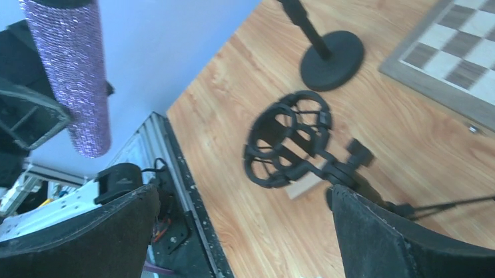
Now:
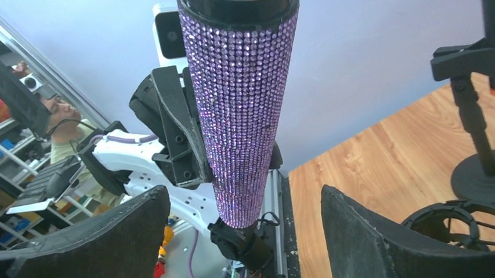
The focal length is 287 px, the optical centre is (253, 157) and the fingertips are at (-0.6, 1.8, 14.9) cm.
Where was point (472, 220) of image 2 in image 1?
[291, 112]
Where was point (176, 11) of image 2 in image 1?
out of view
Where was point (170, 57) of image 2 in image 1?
out of view
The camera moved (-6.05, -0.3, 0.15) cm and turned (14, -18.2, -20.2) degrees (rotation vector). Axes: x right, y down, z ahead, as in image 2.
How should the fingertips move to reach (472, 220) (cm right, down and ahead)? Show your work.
In image 1: (291, 112)
Lens distortion: small
Without the rotation = (291, 112) rotated by (-14, 18.2, 20.2) degrees = (392, 216)
Parallax in x = 392 - 472 = -80 px
Pixels from centre = 392 - 253 = 139 px
Depth = (focal length · move right - pixels from centre · move ahead) / parallax = (287 · (-6.05) - 139 · 0.15) / (-80) = (-1736.35 - 20.85) / (-80) = -1757.2 / (-80) = 22.0 cm
Right of the camera ≈ 17.0 cm
Down from the camera ≈ 4.9 cm
Offset = (right, down, depth) - fingertips = (17.0, 4.9, 22.0) - (-0.6, 1.8, 14.9) = (17.6, 3.1, 7.1) cm
Between the fingers? no
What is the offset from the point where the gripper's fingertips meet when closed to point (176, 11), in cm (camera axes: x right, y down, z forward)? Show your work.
In image 1: out of view, so can't triangulate
Depth by eye ≈ 23.9 cm
Right of the camera ≈ -6.5 cm
Down from the camera ≈ -12.3 cm
Offset = (right, down, depth) - fingertips = (-6.5, -12.3, 23.9) - (-0.6, 1.8, 14.9) = (-5.9, -14.1, 9.0) cm
Between the fingers? no
